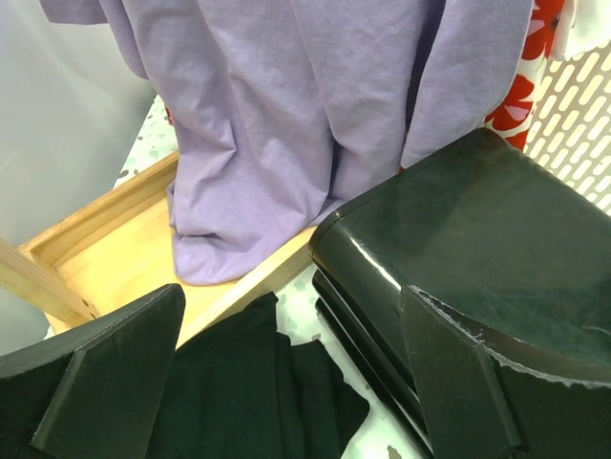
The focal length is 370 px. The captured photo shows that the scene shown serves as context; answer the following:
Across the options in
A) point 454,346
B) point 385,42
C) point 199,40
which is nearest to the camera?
point 454,346

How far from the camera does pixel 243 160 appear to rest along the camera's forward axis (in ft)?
1.413

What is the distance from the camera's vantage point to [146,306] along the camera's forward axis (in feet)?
0.379

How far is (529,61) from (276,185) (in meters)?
0.256

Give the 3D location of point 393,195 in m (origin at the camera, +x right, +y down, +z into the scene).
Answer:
(0.061, -0.027, 0.275)

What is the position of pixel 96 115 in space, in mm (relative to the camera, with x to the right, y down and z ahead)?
(-323, -176, 554)

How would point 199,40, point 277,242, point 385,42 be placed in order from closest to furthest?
point 385,42 < point 199,40 < point 277,242

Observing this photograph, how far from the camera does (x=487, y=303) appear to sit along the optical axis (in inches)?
8.87

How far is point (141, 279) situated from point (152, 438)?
19.8cm

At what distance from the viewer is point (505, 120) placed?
1.018 ft

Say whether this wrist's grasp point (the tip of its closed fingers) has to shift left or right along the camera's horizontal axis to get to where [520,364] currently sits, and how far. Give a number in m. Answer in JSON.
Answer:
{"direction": "right", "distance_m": 0.049}

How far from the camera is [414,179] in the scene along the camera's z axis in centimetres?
28.2

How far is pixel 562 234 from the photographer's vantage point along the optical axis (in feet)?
0.814

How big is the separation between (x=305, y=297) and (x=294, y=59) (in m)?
0.252

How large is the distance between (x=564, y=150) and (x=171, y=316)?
1.373ft

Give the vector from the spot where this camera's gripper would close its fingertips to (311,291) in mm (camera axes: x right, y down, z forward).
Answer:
(8, 44, 288)

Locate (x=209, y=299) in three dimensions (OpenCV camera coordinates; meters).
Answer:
(-0.118, 0.078, 0.431)

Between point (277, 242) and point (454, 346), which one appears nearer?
point (454, 346)

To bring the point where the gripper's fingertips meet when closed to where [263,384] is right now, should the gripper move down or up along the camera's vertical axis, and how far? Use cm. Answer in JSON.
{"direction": "down", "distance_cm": 10.4}

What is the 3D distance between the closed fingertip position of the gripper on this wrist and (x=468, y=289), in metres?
0.135

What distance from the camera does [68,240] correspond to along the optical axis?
457mm

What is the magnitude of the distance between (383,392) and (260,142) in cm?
27.4

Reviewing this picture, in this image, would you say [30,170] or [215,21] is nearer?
[215,21]

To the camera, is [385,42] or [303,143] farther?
[303,143]

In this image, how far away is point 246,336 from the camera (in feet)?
1.200

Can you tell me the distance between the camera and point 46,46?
1.512 feet

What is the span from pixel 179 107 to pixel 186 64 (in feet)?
0.160
